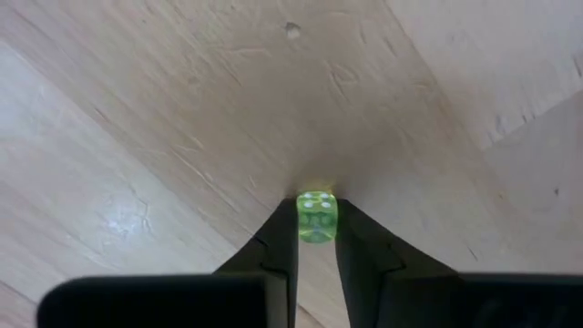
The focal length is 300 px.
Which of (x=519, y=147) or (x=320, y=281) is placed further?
(x=320, y=281)

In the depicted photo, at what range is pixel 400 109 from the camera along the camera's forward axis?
9.2cm

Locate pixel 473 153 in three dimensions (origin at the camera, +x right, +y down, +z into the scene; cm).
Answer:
(6.1, -0.3, 9.8)

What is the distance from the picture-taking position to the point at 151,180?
0.10 metres

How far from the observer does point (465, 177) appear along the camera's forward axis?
0.332 feet

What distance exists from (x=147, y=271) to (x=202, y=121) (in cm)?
7.1

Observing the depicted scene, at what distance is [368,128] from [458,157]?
3.3 cm

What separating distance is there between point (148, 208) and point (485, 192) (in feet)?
0.40

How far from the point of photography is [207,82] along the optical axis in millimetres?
90

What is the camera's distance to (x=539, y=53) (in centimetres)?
8.5

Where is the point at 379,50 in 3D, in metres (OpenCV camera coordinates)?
(0.026, -0.032, 0.085)

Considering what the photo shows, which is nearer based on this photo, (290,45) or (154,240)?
(290,45)

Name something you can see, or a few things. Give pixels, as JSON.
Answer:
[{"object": "small clear green die", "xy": [316, 217]}]

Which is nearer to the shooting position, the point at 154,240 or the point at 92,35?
the point at 92,35

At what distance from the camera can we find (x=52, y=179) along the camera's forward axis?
0.343ft

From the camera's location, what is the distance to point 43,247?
0.384 ft

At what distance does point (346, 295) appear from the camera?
8.7cm

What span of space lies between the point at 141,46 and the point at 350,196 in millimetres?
82
